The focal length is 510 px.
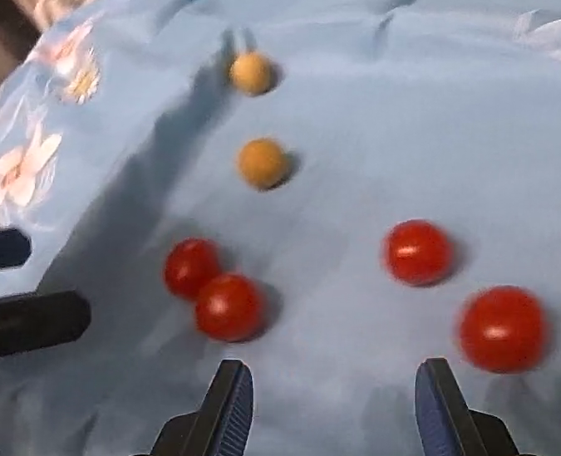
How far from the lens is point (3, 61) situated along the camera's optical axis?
63.31 inches

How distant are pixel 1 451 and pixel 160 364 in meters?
0.08

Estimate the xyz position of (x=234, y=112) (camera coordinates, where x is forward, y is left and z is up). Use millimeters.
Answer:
(328, 31, 75)

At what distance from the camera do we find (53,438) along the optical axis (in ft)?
0.59

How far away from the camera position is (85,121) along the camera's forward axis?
375 millimetres

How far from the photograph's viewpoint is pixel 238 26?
1.126 feet

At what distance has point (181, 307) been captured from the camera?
9.08 inches

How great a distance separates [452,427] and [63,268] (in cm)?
20.3

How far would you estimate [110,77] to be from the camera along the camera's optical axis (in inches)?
15.55

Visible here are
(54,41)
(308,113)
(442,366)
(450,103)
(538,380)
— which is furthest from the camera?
(54,41)

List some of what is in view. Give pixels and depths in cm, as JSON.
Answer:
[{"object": "tomato", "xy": [502, 329], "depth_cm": 15.4}]

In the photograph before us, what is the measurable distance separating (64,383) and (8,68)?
1810mm

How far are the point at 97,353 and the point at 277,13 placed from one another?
26.9 cm

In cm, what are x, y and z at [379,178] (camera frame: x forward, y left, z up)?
(25.0, -4.9, 2.5)

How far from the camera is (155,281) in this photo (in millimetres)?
247

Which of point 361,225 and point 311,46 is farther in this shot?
point 311,46

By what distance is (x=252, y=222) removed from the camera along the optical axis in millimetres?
255

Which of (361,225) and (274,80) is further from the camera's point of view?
(274,80)
